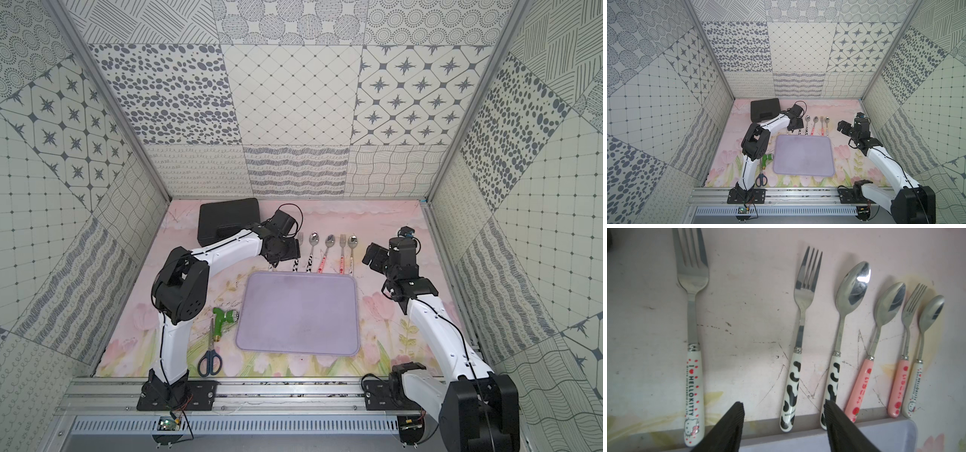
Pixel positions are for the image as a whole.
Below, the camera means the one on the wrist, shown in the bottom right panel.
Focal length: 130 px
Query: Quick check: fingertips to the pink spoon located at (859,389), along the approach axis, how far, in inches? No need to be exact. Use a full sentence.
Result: The along-axis distance from the fingertips to the pink spoon located at (859,389) works out to 2 in.
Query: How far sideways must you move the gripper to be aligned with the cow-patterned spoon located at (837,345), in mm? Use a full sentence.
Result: In the left-right direction, the cow-patterned spoon located at (837,345) is displaced from the claw by 66 mm right.
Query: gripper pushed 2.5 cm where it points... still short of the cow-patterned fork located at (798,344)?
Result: yes
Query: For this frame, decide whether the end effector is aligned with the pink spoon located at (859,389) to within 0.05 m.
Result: no
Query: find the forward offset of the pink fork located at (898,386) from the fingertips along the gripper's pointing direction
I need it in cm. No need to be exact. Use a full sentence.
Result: Projected onto the approach axis, the distance from the fingertips to the pink fork located at (898,386) comes to 7 cm.
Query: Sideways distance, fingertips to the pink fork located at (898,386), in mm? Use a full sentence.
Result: Relative to the jaws, the side-to-side position of the pink fork located at (898,386) is 165 mm right.
